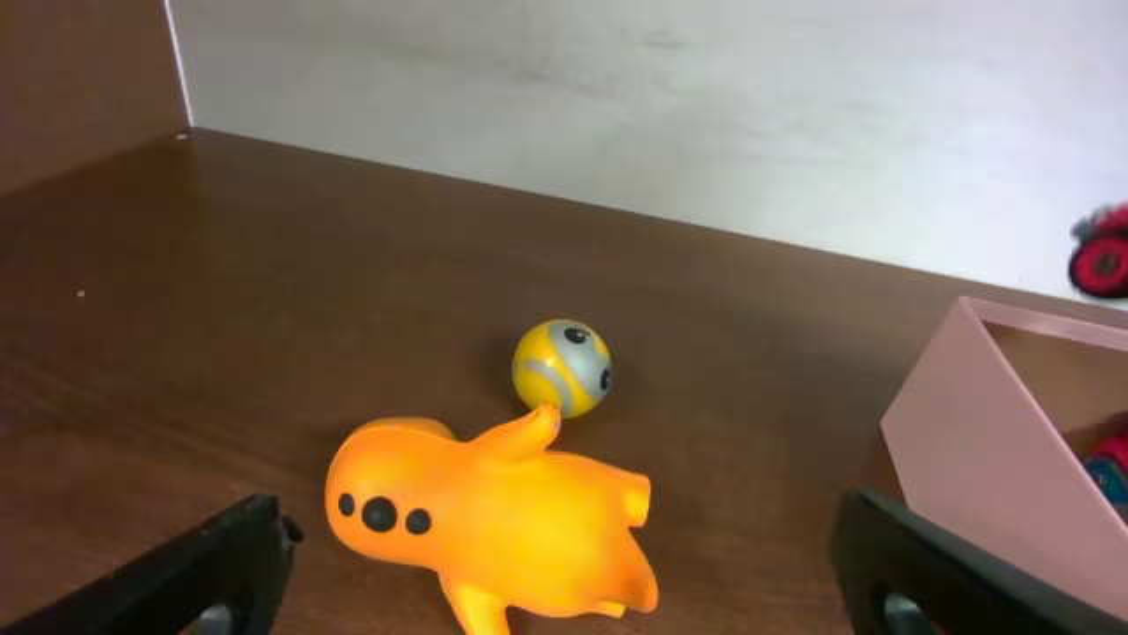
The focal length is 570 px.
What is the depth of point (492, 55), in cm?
55.6
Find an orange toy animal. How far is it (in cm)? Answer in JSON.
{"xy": [499, 512], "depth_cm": 21.4}
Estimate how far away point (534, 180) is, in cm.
61.4
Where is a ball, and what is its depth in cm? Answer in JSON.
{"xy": [561, 358], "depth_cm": 30.7}
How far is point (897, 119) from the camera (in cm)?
51.9
